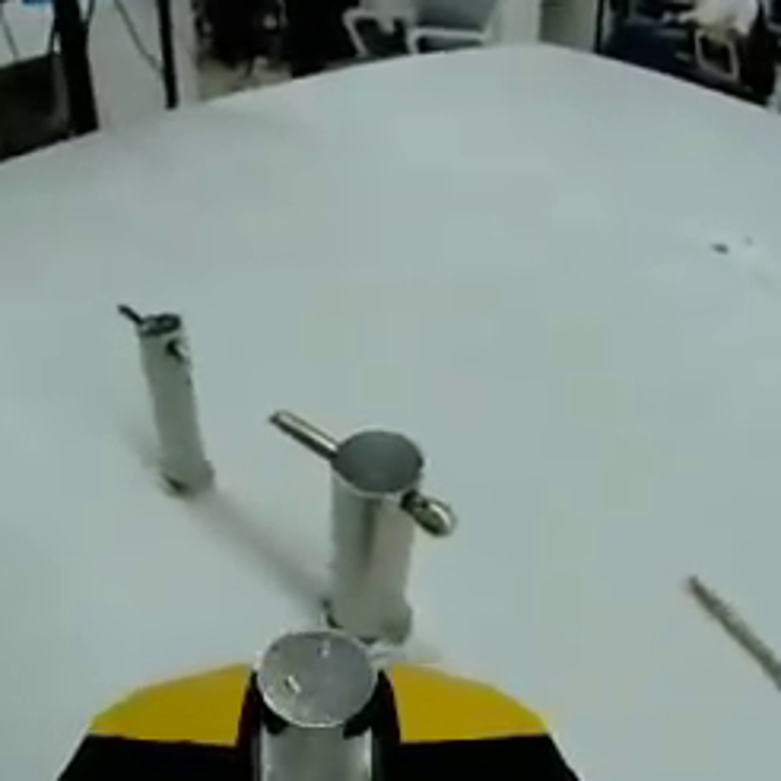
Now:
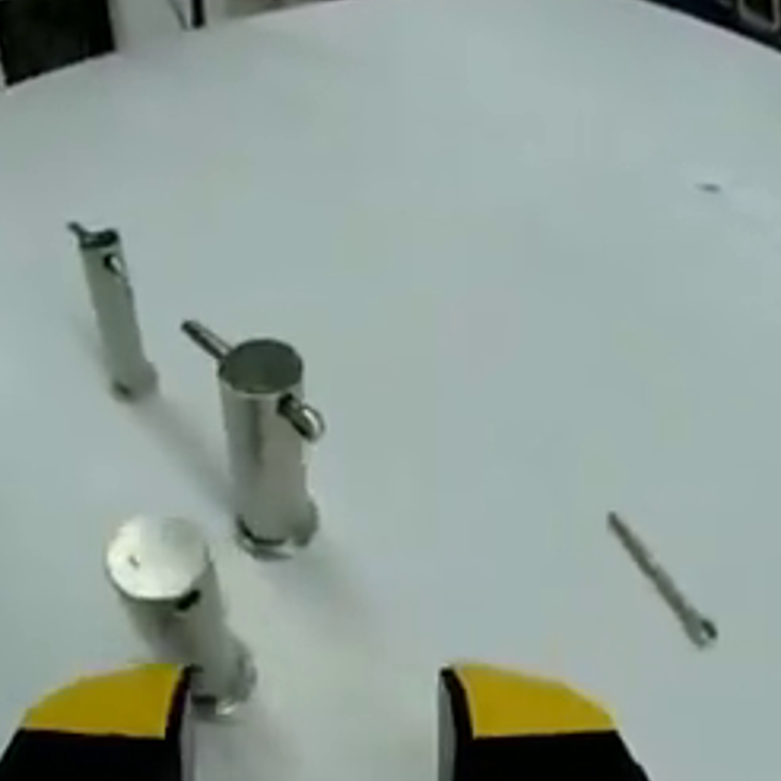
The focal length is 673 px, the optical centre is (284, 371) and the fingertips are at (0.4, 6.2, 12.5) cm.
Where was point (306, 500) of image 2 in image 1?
[403, 598]
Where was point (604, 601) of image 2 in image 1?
[694, 664]
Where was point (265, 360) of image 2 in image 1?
[381, 454]
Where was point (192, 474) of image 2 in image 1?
[262, 572]
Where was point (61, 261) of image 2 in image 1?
[107, 347]
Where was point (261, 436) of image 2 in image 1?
[373, 535]
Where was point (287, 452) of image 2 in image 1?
[396, 550]
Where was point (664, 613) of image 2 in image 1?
[749, 667]
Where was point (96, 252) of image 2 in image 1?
[157, 338]
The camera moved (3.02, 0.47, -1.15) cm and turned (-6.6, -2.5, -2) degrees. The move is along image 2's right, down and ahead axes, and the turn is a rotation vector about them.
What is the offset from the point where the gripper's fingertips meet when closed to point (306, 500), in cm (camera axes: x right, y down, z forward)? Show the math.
Same point in image 1: (403, 598)
Lens distortion: small
Corrected for the turn = (403, 598) rotated by (6.6, 2.5, 2) degrees = (423, 520)
Shift in x = 423 − 306 = 117 px
Pixels from centre = 423 − 284 = 139 px
Depth = (focal length × move right − pixels from centre × move ahead) / shift = (673 × 3.02 − 139 × (-1.15)) / 117 = (2032.46 − (-159.85)) / 117 = 2192.31 / 117 = 18.7 cm
Right of the camera = (x − centre x) × depth / focal length = (306 − 284) × 18.7 / 673 = 0.6 cm
Down from the camera = (y − centre y) × depth / focal length = (500 − 371) × 18.7 / 673 = 3.6 cm
Offset = (right, down, depth) − fingertips = (0.6, 3.6, 18.7) − (0.4, 6.2, 12.5) = (0.2, -2.6, 6.2) cm
Between the fingers? no
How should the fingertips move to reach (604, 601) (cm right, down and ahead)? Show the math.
Same point in image 1: (694, 664)
Lens distortion: too large to triangulate
Depth by eye ≈ 16.9 cm
Right of the camera ≈ 9.2 cm
Down from the camera ≈ 6.6 cm
Offset = (right, down, depth) − fingertips = (9.2, 6.6, 16.9) − (0.4, 6.2, 12.5) = (8.8, 0.4, 4.4) cm
Between the fingers? no
